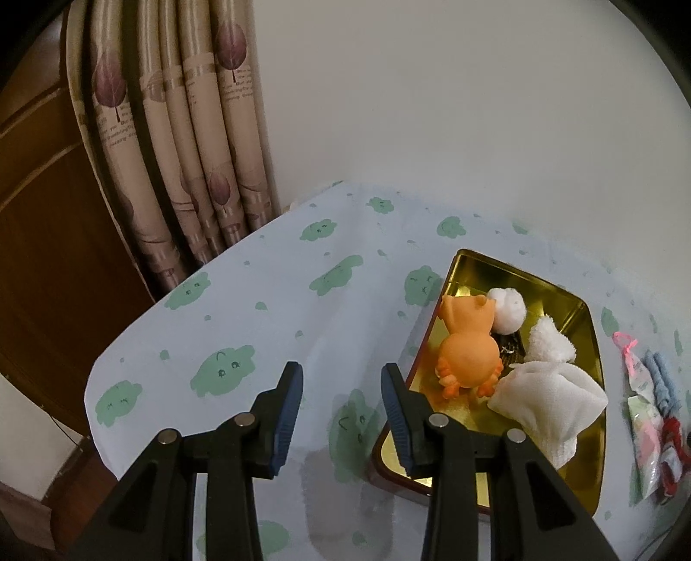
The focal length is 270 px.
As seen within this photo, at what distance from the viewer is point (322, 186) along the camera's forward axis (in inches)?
22.81

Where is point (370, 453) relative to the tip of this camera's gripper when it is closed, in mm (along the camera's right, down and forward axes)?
(20, 72, 28)

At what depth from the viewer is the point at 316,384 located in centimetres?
19.9

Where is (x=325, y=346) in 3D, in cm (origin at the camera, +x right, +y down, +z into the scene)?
(-1.3, 4.2, 22.5)

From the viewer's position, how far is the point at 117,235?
1.243ft

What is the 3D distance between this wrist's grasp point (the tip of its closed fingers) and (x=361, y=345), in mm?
98

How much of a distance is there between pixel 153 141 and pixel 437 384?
24.09 inches

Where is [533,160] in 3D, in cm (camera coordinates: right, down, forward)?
(30.5, -21.6, 30.0)

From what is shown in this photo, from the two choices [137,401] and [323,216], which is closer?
[137,401]

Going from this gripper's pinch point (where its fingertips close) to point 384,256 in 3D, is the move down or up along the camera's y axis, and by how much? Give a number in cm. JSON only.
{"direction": "up", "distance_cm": 8.4}

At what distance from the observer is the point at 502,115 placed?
28.5cm

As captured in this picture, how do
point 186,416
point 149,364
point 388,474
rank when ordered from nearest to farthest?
point 388,474, point 186,416, point 149,364

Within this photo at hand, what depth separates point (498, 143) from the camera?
0.32m

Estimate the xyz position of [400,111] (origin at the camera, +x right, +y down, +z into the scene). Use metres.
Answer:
(0.103, -0.322, 0.375)

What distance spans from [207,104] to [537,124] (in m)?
0.62

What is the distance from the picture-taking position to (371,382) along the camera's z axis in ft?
0.66

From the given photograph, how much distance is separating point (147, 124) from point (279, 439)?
59.6 cm

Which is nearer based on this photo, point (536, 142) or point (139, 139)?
point (536, 142)

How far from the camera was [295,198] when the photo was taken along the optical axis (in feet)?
2.13

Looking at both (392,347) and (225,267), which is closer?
(392,347)

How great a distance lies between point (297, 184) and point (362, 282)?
0.45 m

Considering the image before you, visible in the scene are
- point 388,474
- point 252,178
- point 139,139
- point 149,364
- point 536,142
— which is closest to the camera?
point 388,474

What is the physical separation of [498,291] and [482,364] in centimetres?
6.7

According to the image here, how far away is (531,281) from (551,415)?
167 mm

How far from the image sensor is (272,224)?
0.38m

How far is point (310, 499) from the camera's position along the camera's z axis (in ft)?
0.44

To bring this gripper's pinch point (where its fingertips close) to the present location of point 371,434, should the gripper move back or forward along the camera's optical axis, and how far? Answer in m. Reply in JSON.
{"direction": "forward", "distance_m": 0.038}
